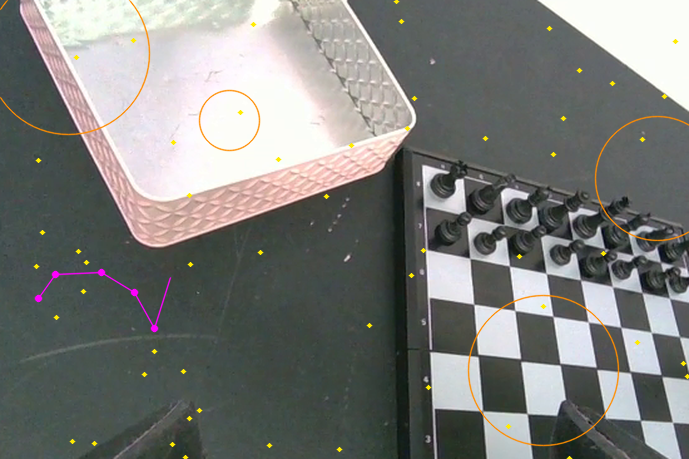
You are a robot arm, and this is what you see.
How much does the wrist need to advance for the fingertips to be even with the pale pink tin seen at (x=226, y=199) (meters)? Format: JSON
{"answer_m": 0.16}

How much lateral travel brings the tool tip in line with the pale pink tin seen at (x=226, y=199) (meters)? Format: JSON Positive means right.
{"right_m": -0.08}

